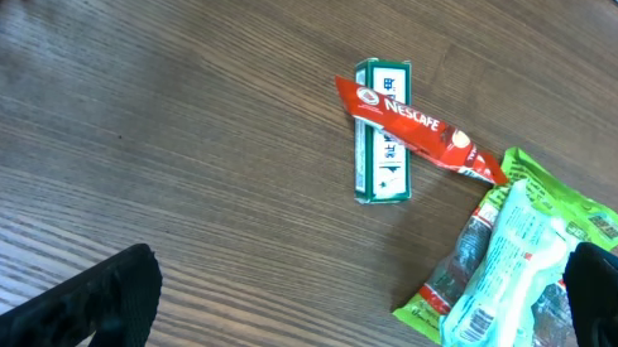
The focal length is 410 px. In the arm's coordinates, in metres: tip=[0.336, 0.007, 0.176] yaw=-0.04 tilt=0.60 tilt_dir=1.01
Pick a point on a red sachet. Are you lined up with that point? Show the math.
Red sachet: at (432, 138)
Spot straight below the gripper: (271, 185)
Error right in the picture: about 0.105 m
Error up in the picture: about 0.033 m
Picture right, in the arm's axes = (cos(yaw), sin(yaw)) = (cos(-0.04), sin(-0.04)) = (0.999, -0.040)
Picture up, in the arm's axes = (-sin(yaw), cos(yaw)) = (0.040, 0.999)
Move = error right * picture right + error up * picture up = 0.105 * (0.999, -0.040) + 0.033 * (0.040, 0.999) = (0.106, 0.029) m
New position = tip + move = (0.336, 0.007) + (0.106, 0.029) = (0.442, 0.036) m
Length of the move = sqrt(0.106^2 + 0.029^2) = 0.110 m
Lined up (within 0.02 m)? 0.110 >= 0.02, so no
